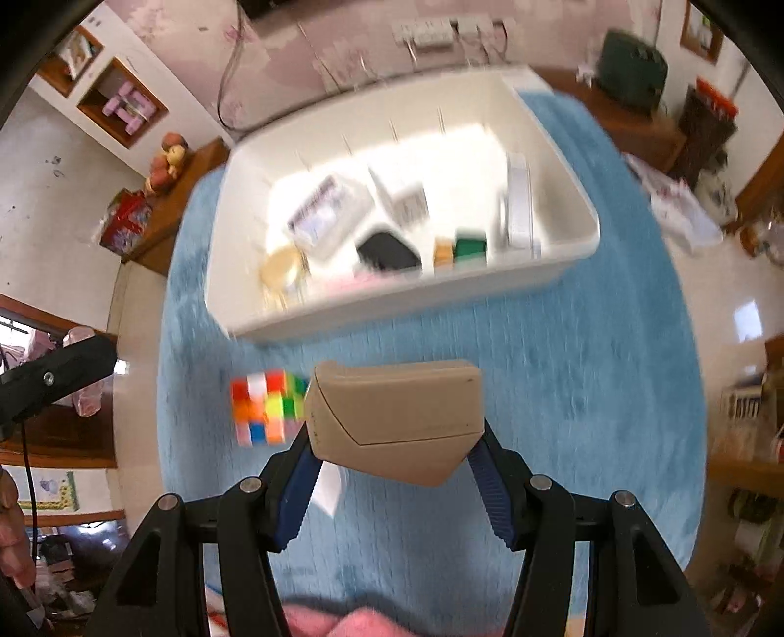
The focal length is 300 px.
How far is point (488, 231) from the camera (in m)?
0.259
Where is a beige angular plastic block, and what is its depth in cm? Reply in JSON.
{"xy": [406, 423], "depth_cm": 9.1}
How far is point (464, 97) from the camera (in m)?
0.253
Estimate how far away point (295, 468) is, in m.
0.081
